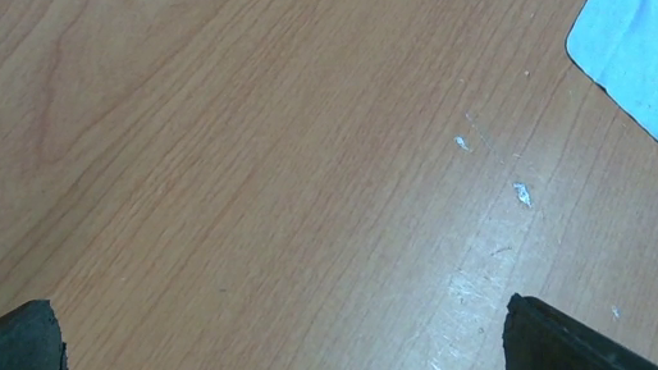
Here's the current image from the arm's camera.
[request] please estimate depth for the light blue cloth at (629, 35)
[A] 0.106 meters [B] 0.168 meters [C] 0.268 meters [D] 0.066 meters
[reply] C
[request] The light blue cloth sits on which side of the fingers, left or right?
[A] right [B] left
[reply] A
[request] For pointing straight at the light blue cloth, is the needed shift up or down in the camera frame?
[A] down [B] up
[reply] B
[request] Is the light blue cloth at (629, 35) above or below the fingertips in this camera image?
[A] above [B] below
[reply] A
